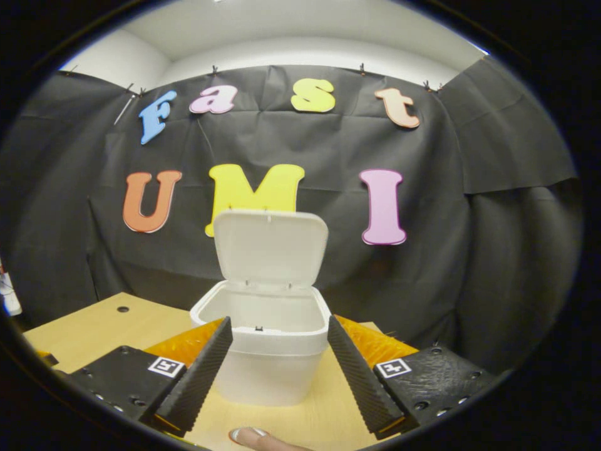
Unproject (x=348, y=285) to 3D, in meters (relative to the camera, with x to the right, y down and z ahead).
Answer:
(0.173, 0.239, 0.664)

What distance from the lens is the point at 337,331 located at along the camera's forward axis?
12.3 cm

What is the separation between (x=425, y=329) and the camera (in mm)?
628

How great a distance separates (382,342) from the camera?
9.5cm

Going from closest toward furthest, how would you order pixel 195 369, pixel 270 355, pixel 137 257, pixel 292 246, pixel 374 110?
pixel 195 369, pixel 270 355, pixel 292 246, pixel 137 257, pixel 374 110

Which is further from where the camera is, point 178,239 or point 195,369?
point 178,239

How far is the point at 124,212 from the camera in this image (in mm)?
629

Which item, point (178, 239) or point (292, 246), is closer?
point (292, 246)

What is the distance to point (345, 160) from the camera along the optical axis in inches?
27.65

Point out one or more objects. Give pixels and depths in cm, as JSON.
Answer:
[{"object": "raised lid", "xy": [270, 247], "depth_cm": 37.4}, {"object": "bin", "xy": [268, 357], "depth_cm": 21.0}]

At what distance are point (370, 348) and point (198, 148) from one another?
88.0 centimetres

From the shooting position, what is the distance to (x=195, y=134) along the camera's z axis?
2.302 feet

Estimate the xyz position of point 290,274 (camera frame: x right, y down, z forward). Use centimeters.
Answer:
(-2.0, 11.0, 39.0)

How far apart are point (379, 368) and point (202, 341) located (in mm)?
104

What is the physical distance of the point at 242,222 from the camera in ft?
1.177

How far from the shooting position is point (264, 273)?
386 millimetres

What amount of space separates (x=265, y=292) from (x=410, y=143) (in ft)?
2.678

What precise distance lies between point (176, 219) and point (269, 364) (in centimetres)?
68.1
